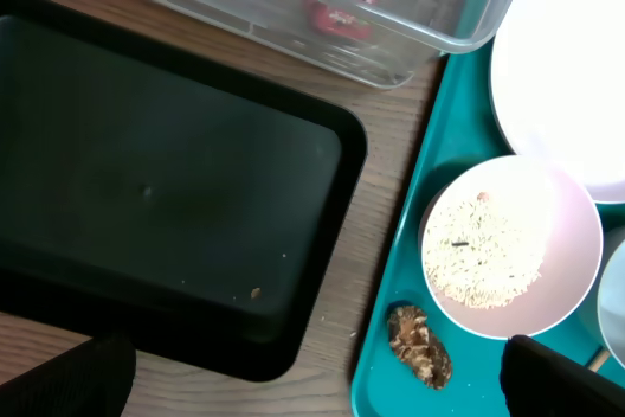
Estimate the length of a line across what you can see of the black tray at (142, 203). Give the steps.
Physical size ≈ 20.2 cm
Opposite edges: (81, 332), (161, 46)
Apparent size = √((161 - 81)² + (332 - 46)²) = 297 px
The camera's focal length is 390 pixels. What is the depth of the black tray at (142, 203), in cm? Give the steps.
Depth = focal length × physical size / apparent size = 390 × 20.2 / 297 = 26.5 cm
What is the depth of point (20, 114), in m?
0.257
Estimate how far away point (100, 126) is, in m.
0.261
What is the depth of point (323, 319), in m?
0.292
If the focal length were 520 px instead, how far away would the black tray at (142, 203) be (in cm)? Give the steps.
Depth = focal length × physical size / apparent size = 520 × 20.2 / 297 = 35.4 cm
